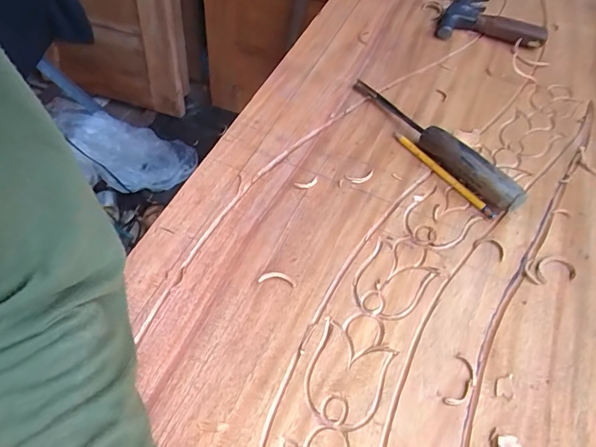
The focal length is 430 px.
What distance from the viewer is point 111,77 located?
1.747 meters

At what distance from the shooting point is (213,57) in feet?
5.443

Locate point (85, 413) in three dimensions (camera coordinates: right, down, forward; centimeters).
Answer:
(-13.2, 11.8, 27.4)

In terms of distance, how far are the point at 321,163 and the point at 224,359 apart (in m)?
0.231

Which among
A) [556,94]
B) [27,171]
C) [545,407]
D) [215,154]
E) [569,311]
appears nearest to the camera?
[27,171]

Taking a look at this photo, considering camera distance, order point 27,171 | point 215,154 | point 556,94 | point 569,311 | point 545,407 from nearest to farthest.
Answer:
point 27,171
point 545,407
point 569,311
point 215,154
point 556,94

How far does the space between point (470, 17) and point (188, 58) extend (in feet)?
4.125

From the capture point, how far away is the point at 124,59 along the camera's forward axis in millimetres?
1657

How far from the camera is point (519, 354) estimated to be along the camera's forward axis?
0.367 m

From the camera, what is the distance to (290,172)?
1.532 ft

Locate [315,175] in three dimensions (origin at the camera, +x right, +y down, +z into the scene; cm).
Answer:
(2.0, -5.2, 46.8)

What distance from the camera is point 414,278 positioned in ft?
1.328

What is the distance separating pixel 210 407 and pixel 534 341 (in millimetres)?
281

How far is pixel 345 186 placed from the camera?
461 millimetres

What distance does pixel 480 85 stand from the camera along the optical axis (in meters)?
0.575

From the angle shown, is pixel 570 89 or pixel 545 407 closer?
pixel 545 407

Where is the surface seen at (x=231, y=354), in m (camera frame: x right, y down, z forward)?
(-0.055, 0.109, 0.362)

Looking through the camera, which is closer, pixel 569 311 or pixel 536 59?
pixel 569 311

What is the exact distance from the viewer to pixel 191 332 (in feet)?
1.217

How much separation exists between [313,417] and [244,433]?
0.054 metres

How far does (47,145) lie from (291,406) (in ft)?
0.825

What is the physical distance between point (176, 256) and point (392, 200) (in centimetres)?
22.5

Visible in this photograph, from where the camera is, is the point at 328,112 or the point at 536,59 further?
the point at 536,59
